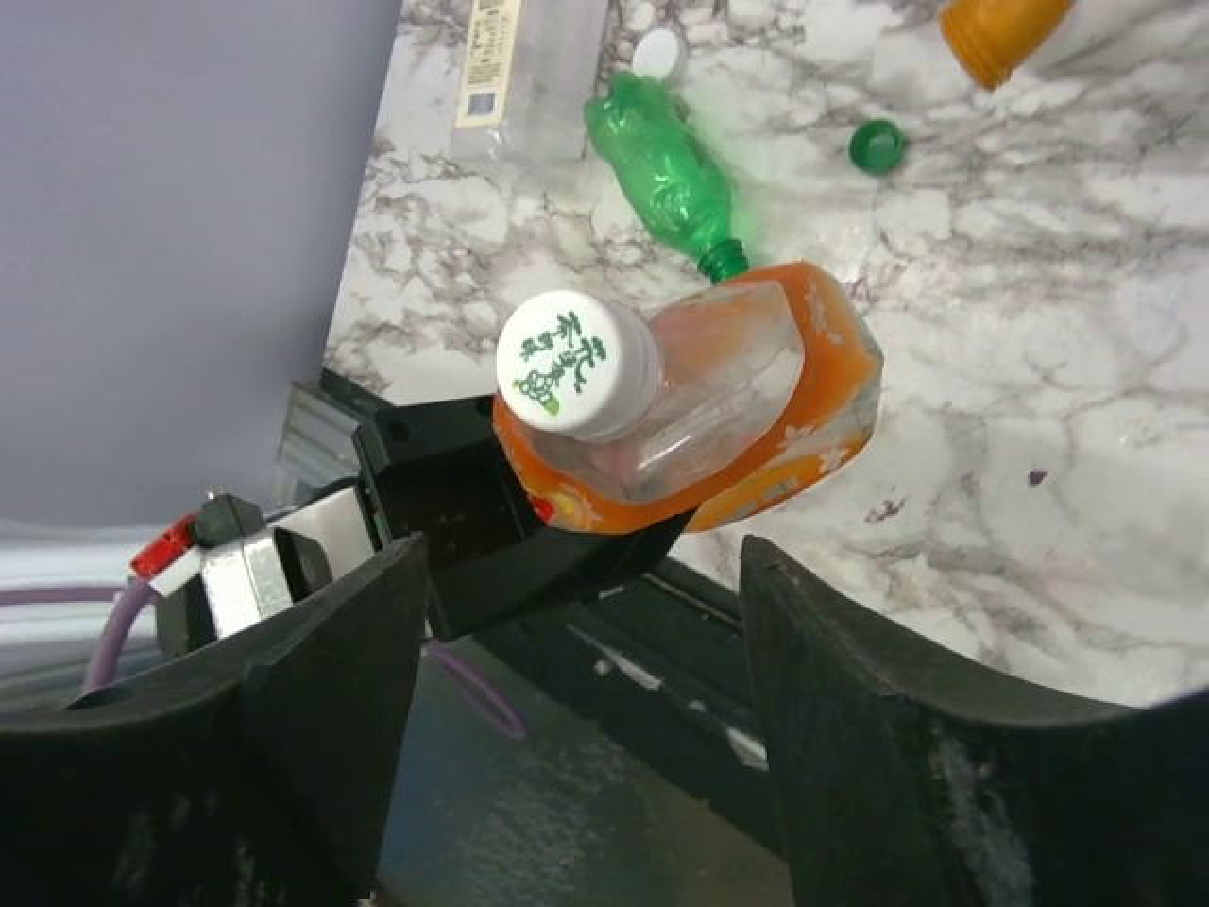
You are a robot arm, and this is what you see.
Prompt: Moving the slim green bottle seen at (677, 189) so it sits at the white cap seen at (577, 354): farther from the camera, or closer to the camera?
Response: closer

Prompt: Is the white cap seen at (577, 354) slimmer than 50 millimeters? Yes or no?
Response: yes

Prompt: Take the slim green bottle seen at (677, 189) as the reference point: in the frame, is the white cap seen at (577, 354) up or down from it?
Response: down

